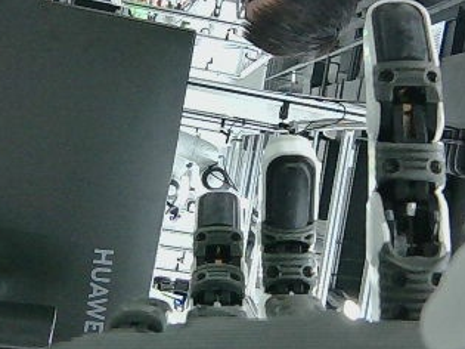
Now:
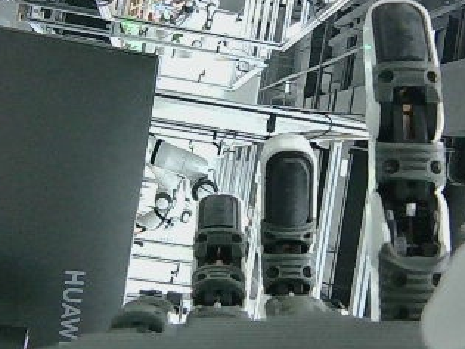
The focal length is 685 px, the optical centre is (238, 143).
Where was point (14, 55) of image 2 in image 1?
[47, 27]
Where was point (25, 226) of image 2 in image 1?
[55, 204]
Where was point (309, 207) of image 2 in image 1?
moved
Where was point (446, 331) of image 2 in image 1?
on the gripper
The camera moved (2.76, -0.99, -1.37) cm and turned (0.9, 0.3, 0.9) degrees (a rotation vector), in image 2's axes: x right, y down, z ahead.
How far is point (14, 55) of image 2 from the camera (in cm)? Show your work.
Match in image 1: (47, 27)
Lens distortion: small
Without the rotation = (47, 27) rotated by (-0.9, -0.3, -0.9) degrees = (42, 41)
Shift in x = 42 − 14 = 28 px
Pixels from centre = 42 − 238 = -196 px
Depth = (focal length × move right − pixels from centre × move ahead) ÷ shift = (685 × 2.76 − (-196) × (-1.37)) ÷ 28 = (1890.6 − 268.52) ÷ 28 = 1622.08 ÷ 28 = 57.9 cm
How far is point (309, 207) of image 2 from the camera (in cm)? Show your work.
Match in image 1: it moved, so can't triangulate
Estimated depth ≈ 21.8 cm
